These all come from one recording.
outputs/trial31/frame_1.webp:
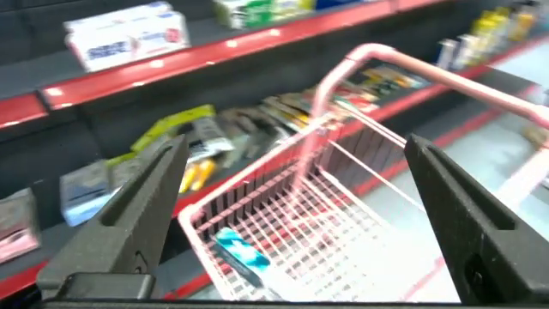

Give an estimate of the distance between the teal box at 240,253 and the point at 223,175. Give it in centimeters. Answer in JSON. {"estimate_cm": 34.8}
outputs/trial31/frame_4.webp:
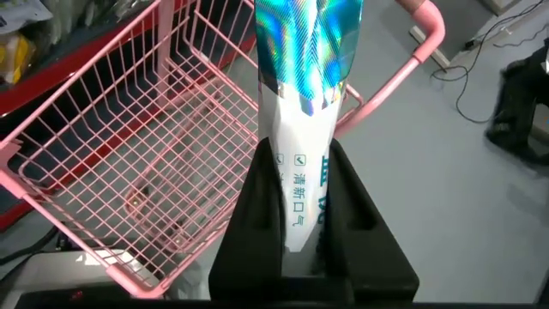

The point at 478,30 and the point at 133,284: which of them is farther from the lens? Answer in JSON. {"estimate": "point at 478,30"}
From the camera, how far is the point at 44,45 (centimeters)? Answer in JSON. {"estimate_cm": 62.6}
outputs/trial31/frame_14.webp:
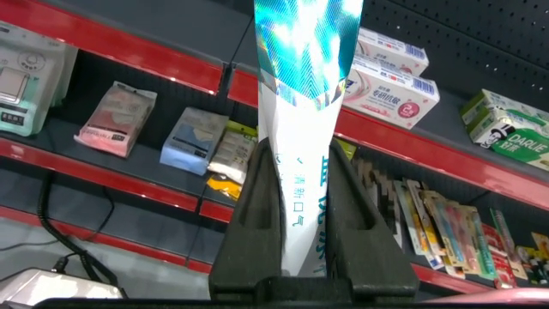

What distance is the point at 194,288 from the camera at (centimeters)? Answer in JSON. {"estimate_cm": 109.1}
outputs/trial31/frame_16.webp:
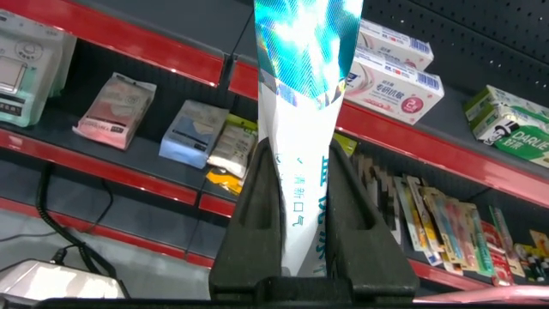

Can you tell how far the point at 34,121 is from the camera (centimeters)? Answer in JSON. {"estimate_cm": 68.1}
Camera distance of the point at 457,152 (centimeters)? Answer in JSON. {"estimate_cm": 42.3}
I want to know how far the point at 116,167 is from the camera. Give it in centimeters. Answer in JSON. {"estimate_cm": 70.8}
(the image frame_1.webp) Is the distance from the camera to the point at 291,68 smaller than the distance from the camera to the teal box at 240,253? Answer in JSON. {"estimate": false}
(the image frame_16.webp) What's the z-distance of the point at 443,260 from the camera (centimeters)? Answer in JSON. {"estimate_cm": 79.3}
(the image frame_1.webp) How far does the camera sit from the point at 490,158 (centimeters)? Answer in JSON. {"estimate_cm": 159.3}
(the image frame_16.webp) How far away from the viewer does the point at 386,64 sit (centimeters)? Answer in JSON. {"estimate_cm": 36.2}
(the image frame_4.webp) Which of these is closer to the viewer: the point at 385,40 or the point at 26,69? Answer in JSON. {"estimate": "point at 26,69"}
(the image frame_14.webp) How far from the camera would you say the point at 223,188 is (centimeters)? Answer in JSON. {"estimate_cm": 74.7}
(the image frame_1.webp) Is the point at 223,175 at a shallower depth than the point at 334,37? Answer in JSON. {"estimate": true}
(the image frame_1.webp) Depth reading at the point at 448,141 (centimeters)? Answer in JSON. {"estimate_cm": 162.0}
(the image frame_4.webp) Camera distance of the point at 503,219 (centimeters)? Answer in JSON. {"estimate_cm": 155.9}
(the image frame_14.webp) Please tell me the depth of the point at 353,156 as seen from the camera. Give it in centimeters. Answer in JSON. {"estimate_cm": 86.4}
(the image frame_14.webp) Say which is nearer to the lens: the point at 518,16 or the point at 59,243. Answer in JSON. {"estimate": "point at 518,16"}
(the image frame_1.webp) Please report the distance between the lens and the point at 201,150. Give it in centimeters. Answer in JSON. {"estimate_cm": 85.4}
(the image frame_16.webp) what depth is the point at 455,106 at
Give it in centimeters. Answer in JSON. {"estimate_cm": 48.5}
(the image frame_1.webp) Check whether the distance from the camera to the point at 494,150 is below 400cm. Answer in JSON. {"estimate": true}
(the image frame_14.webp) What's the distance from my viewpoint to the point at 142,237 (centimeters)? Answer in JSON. {"estimate_cm": 104.8}
